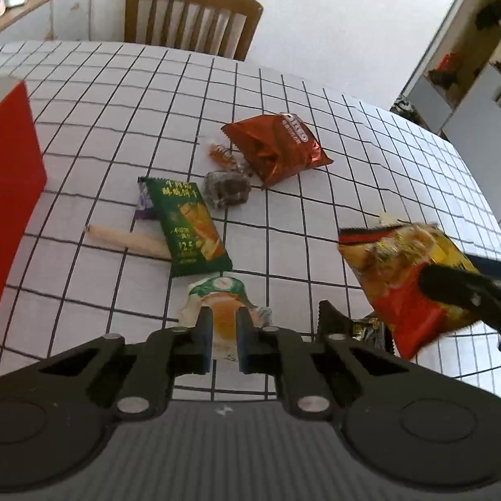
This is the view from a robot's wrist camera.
1. Which way should a wrist camera swing, left or right, to re-center its view from the small purple packet at (145, 210) to the dark snack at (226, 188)?
A. left
B. right
B
2. Were the small purple packet at (145, 210) and the dark snack swapped, would the camera then see the small purple packet at (145, 210) to the left or right of the dark snack?
A. left
B. right
B
